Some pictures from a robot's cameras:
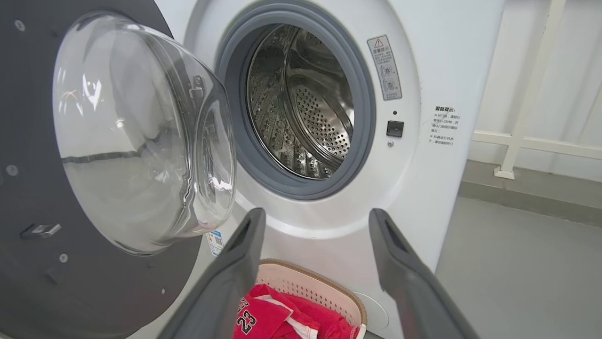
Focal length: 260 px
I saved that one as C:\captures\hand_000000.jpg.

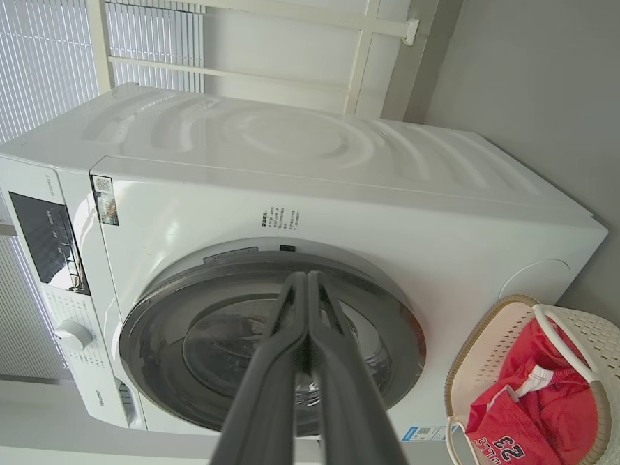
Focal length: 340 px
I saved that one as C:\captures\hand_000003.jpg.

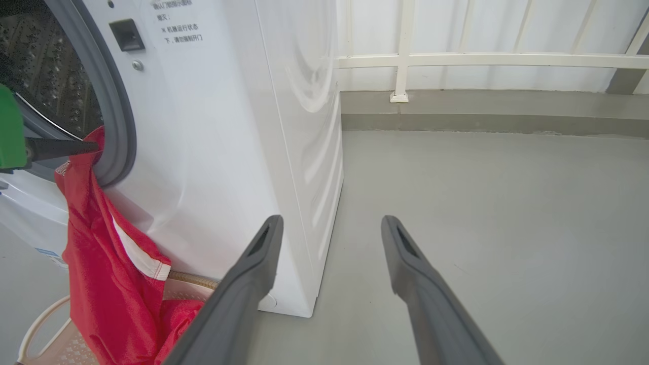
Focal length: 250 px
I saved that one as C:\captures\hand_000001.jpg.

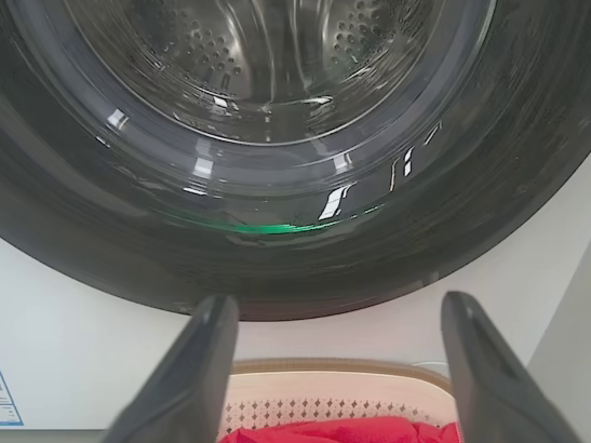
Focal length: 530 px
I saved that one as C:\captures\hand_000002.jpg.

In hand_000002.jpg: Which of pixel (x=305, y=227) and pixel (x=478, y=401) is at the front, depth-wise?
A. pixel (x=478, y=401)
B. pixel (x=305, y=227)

A. pixel (x=478, y=401)

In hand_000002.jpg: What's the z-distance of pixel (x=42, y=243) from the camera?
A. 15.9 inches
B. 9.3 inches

A. 15.9 inches

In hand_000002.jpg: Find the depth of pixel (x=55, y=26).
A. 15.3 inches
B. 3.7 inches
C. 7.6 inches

A. 15.3 inches

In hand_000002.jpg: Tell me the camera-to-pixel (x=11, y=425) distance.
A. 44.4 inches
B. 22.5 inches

B. 22.5 inches

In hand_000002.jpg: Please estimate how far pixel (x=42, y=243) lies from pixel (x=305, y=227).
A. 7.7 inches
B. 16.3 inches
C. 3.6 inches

A. 7.7 inches

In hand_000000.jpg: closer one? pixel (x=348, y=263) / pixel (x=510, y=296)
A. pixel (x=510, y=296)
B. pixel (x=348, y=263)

B. pixel (x=348, y=263)

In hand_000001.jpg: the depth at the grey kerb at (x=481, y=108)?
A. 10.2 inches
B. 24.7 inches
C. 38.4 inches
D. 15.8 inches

C. 38.4 inches

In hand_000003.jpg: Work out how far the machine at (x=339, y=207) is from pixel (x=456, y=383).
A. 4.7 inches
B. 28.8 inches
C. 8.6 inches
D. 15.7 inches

D. 15.7 inches

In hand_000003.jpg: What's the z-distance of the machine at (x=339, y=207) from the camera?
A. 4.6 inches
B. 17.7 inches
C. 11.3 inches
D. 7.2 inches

B. 17.7 inches

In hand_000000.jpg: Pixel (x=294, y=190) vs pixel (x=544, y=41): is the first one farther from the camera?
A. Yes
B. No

B. No

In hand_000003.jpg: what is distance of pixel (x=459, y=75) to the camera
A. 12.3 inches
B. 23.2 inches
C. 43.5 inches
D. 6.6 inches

C. 43.5 inches

